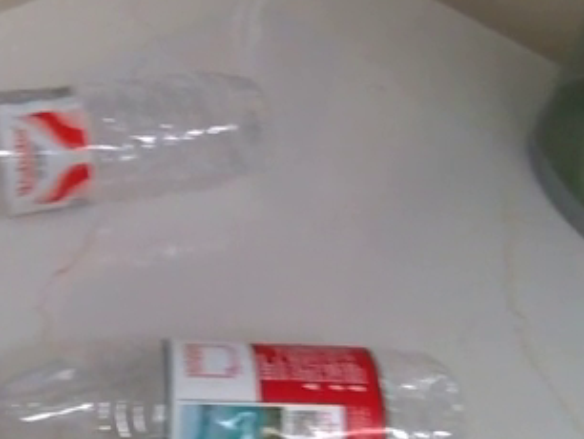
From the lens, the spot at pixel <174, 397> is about 29.2cm away.
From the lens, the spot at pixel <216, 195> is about 46.1cm away.
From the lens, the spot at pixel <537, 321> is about 44.3cm away.
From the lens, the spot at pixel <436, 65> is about 61.4cm away.
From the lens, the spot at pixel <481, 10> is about 72.3cm away.
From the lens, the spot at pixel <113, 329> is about 37.8cm away.
